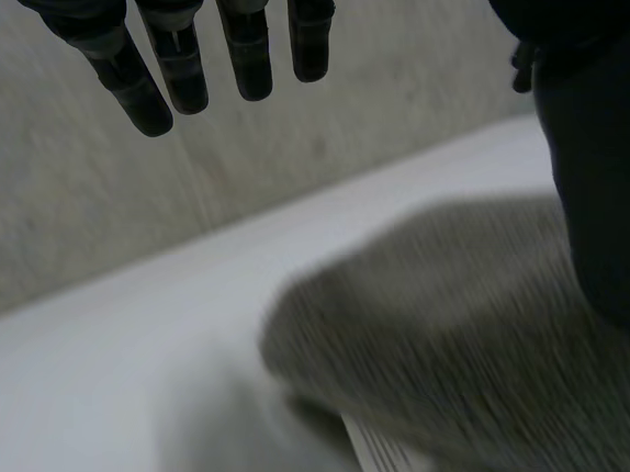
Quick one: depth of the spot at x=66, y=316? Round it.
Answer: Roughly 54 centimeters
How far from the camera would you say the spot at x=142, y=405 is? Round it.
Answer: Roughly 33 centimeters
In terms of distance from the camera, does the spot at x=176, y=291 exceed the spot at x=383, y=62? Yes or no?
Answer: No
